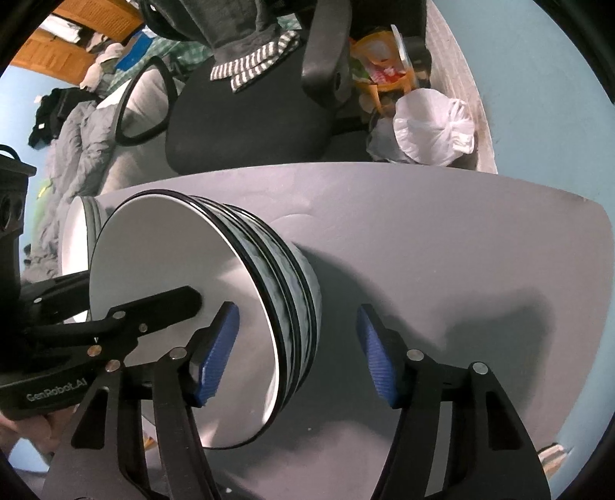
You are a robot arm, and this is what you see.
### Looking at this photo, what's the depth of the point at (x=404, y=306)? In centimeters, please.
13 centimeters

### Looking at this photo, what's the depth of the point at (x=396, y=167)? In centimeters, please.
13 centimeters

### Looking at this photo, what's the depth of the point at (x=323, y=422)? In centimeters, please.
15 centimeters

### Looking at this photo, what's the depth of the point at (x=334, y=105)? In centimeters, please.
29 centimeters

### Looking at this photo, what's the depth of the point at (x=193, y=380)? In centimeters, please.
6 centimeters

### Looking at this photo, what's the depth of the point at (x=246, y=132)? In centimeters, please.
43 centimeters

